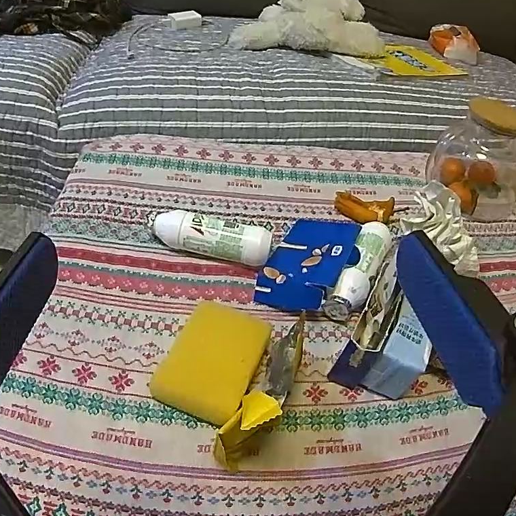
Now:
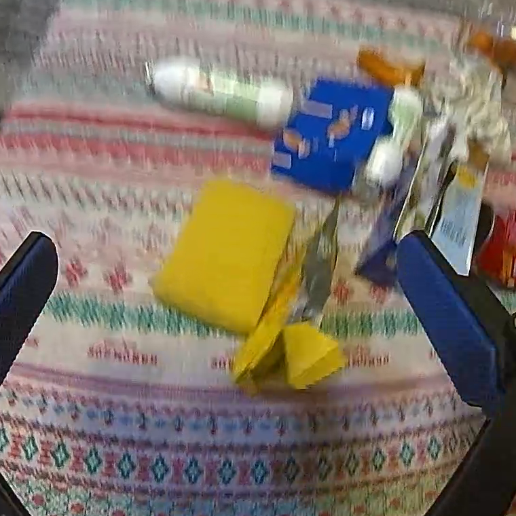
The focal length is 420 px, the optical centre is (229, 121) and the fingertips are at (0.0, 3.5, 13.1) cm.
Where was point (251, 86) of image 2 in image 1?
[237, 227]
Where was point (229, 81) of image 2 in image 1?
[217, 223]
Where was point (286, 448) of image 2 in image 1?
out of view
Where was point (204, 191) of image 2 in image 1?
[194, 311]
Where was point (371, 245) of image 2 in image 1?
[340, 353]
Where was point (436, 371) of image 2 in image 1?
[408, 455]
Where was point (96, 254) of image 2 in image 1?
[103, 361]
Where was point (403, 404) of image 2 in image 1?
[377, 483]
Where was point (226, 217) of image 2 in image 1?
[212, 331]
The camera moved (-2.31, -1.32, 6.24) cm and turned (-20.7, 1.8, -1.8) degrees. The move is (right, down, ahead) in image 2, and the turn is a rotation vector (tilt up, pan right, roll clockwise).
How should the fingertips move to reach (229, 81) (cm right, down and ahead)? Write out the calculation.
Same point in image 1: (217, 223)
Lens distortion: small
With the camera's turn undone = (217, 223) rotated by (20.7, -1.8, 1.8) degrees = (203, 68)
Shift in x = 203 - 229 = -26 px
Pixels from centre = 203 - 229 = -26 px
Depth = (focal length × move right - pixels from centre × move ahead) / shift = (420 × (-2.31) - (-26) × 6.24) / (-26) = (-970.2 - (-162.24)) / (-26) = -807.96 / (-26) = 31.1 cm
Right of the camera = (x - centre x) × depth / focal length = (229 - 229) × 31.1 / 420 = 0.0 cm
Down from the camera = (y - centre y) × depth / focal length = (81 - 121) × 31.1 / 420 = -3.0 cm
Offset = (right, down, depth) - fingertips = (0.0, -3.0, 31.1) - (0.0, 3.5, 13.1) = (0.0, -6.5, 18.0) cm
If I closed now, would that point be between the fingertips? no
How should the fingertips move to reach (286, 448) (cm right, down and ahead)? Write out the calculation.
Same point in image 1: out of view, so can't triangulate
Depth ≈ 17.7 cm
Right of the camera ≈ 3.1 cm
Down from the camera ≈ 18.0 cm
Offset = (right, down, depth) - fingertips = (3.1, 18.0, 17.7) - (0.0, 3.5, 13.1) = (3.1, 14.5, 4.6) cm
If I closed now, would that point be between the fingertips? no
